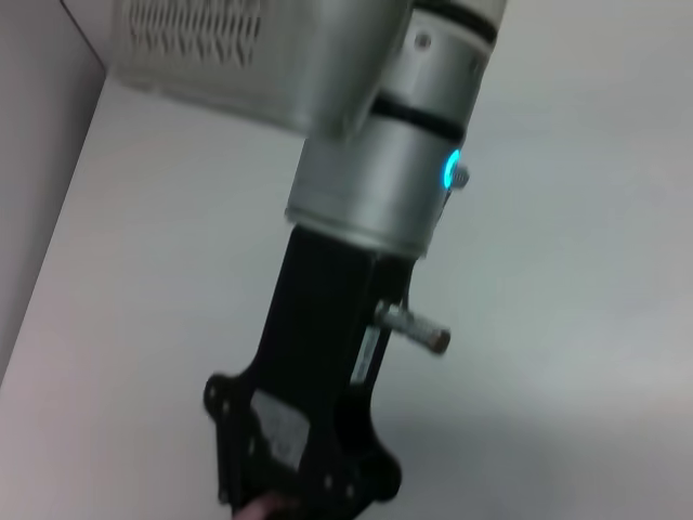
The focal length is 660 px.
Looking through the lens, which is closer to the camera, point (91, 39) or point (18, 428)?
point (18, 428)

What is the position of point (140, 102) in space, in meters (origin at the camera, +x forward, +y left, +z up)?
(0.636, 0.196, 0.158)

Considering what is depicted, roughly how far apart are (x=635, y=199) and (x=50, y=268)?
0.490 metres

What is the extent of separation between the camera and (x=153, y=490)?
1.636 feet

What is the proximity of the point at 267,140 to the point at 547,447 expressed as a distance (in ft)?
1.135

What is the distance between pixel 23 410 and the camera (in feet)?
1.759

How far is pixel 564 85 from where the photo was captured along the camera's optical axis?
1.872 ft

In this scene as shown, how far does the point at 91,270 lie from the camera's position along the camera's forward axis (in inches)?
22.62

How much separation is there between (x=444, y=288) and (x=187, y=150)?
0.268 metres

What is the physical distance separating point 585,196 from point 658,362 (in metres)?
0.139

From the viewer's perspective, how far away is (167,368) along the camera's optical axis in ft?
1.745

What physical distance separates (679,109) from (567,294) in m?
0.187

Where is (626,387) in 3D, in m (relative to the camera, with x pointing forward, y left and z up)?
(0.476, -0.199, -0.085)

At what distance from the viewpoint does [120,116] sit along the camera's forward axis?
0.635m

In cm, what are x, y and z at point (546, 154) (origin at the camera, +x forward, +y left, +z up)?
(55.1, -16.5, 9.4)

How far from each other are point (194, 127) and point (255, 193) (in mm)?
96

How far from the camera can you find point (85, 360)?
54.4 centimetres

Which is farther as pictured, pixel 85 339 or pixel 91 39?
pixel 91 39

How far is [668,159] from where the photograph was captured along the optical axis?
53.4cm

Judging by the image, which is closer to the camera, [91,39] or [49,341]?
[49,341]

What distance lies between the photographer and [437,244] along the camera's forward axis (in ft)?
1.754
